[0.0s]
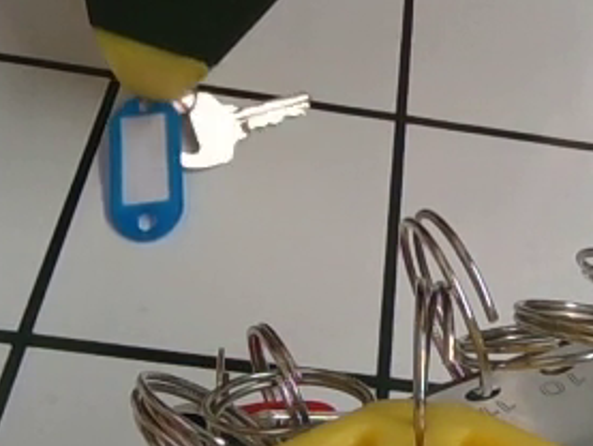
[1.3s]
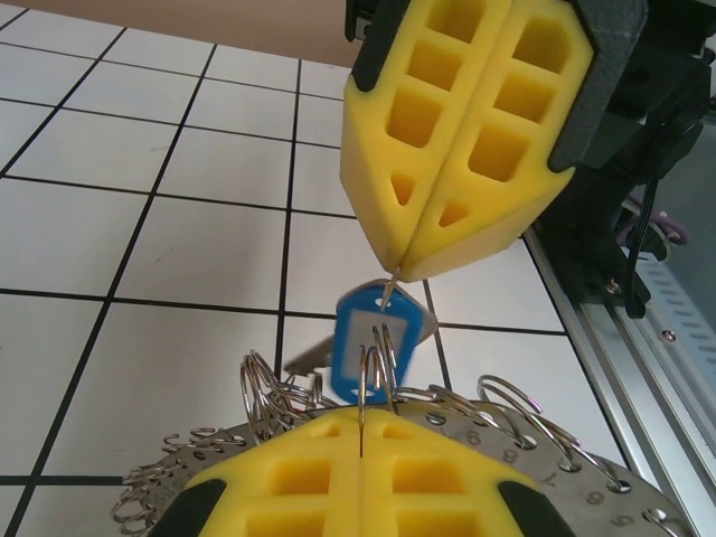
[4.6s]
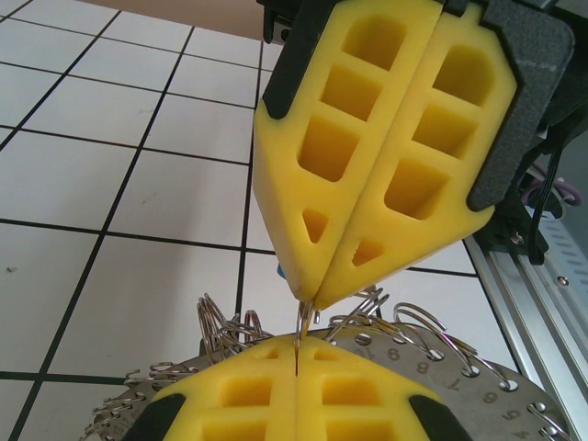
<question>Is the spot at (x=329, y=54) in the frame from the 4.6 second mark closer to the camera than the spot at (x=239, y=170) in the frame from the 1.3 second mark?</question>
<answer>Yes</answer>
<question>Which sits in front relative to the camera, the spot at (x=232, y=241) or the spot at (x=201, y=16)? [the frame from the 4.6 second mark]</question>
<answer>The spot at (x=232, y=241)</answer>
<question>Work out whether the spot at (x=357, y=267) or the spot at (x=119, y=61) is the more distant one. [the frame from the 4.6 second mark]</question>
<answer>The spot at (x=119, y=61)</answer>
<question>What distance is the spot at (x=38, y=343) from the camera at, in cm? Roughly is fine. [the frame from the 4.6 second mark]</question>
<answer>Roughly 20 cm</answer>
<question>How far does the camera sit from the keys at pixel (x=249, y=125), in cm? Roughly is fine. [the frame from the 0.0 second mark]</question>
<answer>Roughly 29 cm</answer>
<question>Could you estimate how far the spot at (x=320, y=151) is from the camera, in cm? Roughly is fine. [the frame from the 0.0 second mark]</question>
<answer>Roughly 29 cm</answer>
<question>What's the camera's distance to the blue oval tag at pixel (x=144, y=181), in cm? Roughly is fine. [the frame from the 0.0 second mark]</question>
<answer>Roughly 27 cm</answer>
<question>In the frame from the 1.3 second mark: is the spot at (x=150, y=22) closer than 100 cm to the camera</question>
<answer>Yes</answer>
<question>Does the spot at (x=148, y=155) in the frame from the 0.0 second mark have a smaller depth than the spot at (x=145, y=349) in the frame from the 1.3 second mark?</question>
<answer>No</answer>
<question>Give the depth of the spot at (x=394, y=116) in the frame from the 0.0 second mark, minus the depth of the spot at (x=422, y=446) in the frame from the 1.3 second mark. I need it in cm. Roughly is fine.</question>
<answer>23 cm</answer>
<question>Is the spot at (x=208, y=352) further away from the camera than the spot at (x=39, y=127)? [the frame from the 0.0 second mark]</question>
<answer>No</answer>
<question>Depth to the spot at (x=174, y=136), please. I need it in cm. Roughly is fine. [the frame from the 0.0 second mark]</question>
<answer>Roughly 28 cm</answer>
